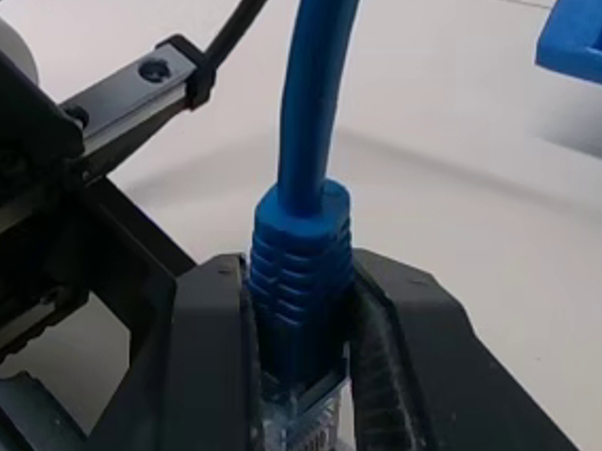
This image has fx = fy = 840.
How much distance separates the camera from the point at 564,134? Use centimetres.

25.4 cm.

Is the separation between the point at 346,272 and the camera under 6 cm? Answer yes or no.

No.

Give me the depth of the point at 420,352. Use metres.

0.074 m.

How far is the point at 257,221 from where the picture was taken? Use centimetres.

8.6 cm.

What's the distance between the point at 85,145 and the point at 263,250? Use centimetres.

7.0 cm.

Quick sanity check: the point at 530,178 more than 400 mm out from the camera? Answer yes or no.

No.

